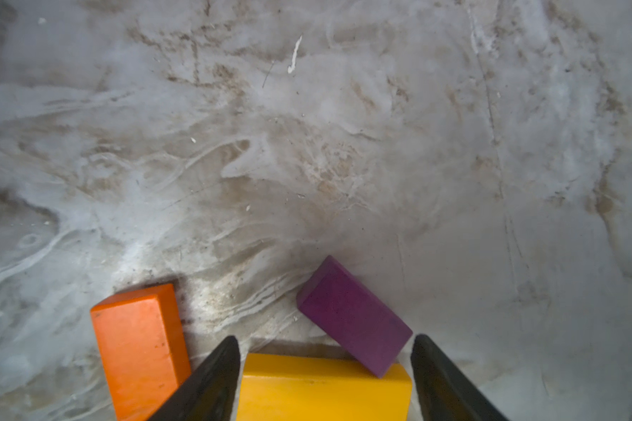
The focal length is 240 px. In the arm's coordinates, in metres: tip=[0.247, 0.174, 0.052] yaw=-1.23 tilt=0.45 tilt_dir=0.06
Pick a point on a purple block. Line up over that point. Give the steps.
Purple block: pixel (335, 301)
Spot straight below the gripper: (322, 319)
Offset right in the image ~ 0.007 m
Offset up in the image ~ 0.007 m
Image right, in the arm's axes = (cos(yaw), sin(yaw)) = (cos(-1.23), sin(-1.23)) = (0.334, -0.942)
Image up, in the arm's axes = (-sin(yaw), cos(yaw)) = (0.942, 0.334)
Move = offset right * image right + offset up * image up = 0.007 * (0.334, -0.942) + 0.007 * (0.942, 0.334) = (0.009, -0.004) m
Target = tip + move = (0.247, 0.174) + (0.009, -0.004) = (0.256, 0.170) m
Distance to move = sqrt(0.009**2 + (-0.004)**2) = 0.010 m
Lined up before the move (within 0.02 m)? 0.010 < 0.02, so yes
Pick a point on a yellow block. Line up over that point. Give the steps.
Yellow block: pixel (295, 392)
Spot straight below the gripper: (322, 319)
Offset right in the image ~ -0.013 m
Offset up in the image ~ -0.035 m
Image right, in the arm's axes = (cos(yaw), sin(yaw)) = (cos(-1.23), sin(-1.23)) = (0.334, -0.942)
Image up, in the arm's axes = (-sin(yaw), cos(yaw)) = (0.942, 0.334)
Move = offset right * image right + offset up * image up = -0.013 * (0.334, -0.942) + (-0.035) * (0.942, 0.334) = (-0.037, 0.001) m
Target = tip + move = (0.247, 0.174) + (-0.037, 0.001) = (0.210, 0.175) m
Distance to move = sqrt((-0.037)**2 + 0.001**2) = 0.037 m
Lined up before the move (within 0.02 m)? 0.037 >= 0.02, so no
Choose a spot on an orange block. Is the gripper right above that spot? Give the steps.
Orange block: pixel (136, 320)
Spot straight below the gripper: (322, 319)
Offset right in the image ~ -0.083 m
Offset up in the image ~ 0.004 m
Image right, in the arm's axes = (cos(yaw), sin(yaw)) = (cos(-1.23), sin(-1.23)) = (0.334, -0.942)
Image up, in the arm's axes = (-sin(yaw), cos(yaw)) = (0.942, 0.334)
Move = offset right * image right + offset up * image up = -0.083 * (0.334, -0.942) + 0.004 * (0.942, 0.334) = (-0.024, 0.080) m
Target = tip + move = (0.247, 0.174) + (-0.024, 0.080) = (0.223, 0.254) m
Distance to move = sqrt((-0.024)**2 + 0.080**2) = 0.084 m
Lined up (within 0.02 m)? 0.084 >= 0.02, so no
